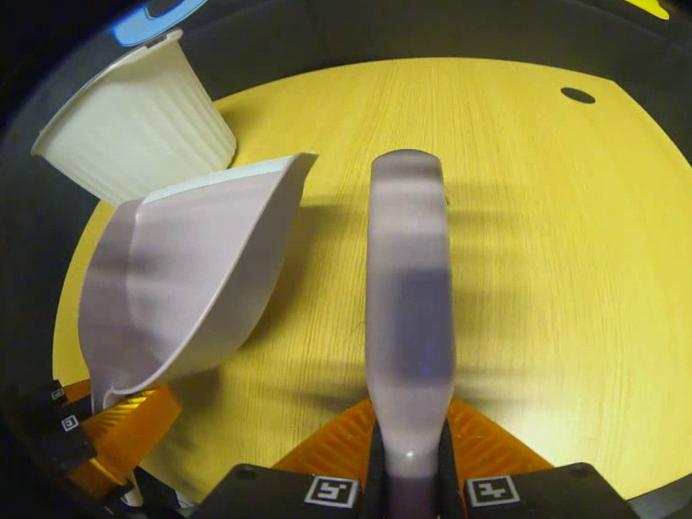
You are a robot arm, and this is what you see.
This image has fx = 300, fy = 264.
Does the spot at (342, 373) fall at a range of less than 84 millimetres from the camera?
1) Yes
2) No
2)
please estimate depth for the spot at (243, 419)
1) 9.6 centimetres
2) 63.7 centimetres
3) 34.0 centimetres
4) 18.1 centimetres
4)
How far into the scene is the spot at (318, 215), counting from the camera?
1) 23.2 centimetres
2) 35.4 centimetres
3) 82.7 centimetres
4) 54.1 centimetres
1)
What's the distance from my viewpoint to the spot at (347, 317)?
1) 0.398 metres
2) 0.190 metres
2)
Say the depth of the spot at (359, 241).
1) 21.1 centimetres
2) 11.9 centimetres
1)
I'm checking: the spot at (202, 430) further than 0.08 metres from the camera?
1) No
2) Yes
2)
